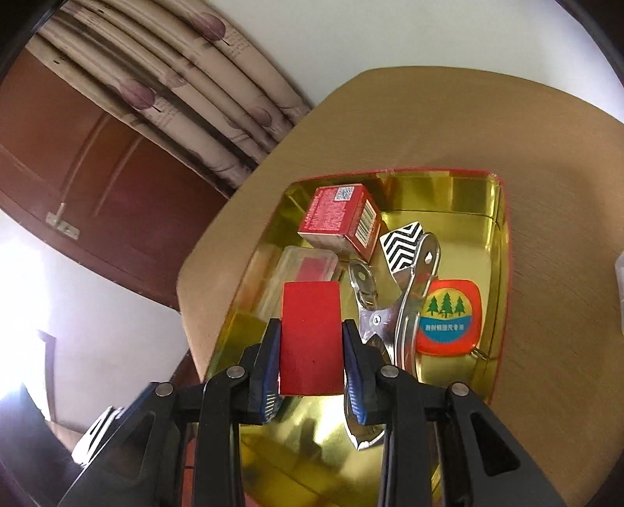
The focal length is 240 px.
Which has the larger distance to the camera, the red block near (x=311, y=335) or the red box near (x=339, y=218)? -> The red box.
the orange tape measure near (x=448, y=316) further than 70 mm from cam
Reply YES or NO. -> YES.
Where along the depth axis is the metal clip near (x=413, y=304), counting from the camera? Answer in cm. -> 11.6 cm.
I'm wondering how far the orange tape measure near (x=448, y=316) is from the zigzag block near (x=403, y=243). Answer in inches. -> 1.9 in.
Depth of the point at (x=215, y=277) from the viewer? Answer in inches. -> 12.3 in.
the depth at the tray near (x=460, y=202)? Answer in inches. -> 5.2 in.
